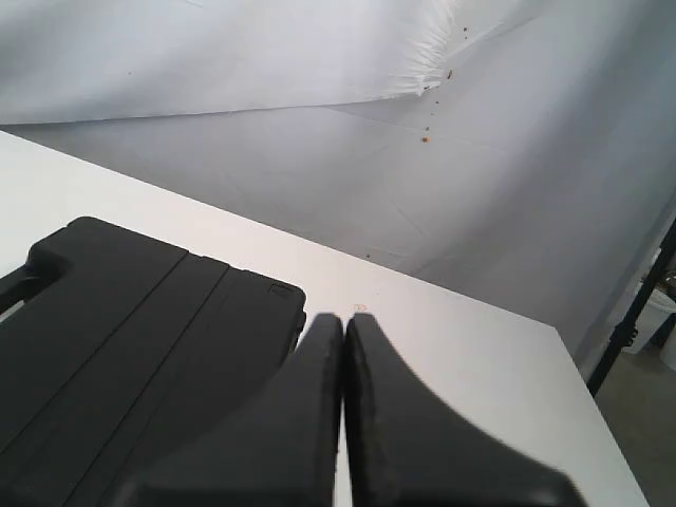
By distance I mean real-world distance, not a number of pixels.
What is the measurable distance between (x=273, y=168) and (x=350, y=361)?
90.5 cm

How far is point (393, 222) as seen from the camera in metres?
1.001

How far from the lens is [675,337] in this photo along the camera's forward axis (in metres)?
2.626

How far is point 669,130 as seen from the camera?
0.896 meters

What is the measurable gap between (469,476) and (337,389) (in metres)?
0.042

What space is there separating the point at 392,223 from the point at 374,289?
36.4 cm

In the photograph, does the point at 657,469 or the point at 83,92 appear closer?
the point at 83,92

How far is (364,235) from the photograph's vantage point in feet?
3.329

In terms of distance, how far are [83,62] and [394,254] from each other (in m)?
0.665

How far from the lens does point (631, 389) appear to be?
2.201m

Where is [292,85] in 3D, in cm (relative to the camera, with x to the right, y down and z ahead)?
(-8.0, -26.1, 92.4)

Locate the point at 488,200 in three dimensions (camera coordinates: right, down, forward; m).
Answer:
(0.282, -0.061, 0.973)

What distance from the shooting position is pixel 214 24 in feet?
2.934

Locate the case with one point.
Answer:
(117, 350)

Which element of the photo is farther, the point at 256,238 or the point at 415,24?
the point at 415,24

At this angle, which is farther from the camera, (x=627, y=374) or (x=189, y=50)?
(x=627, y=374)

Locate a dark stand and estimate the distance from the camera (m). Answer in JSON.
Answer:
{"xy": [630, 327], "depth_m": 0.975}

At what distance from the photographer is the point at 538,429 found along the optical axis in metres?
0.506

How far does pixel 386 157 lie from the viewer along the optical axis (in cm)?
96.0
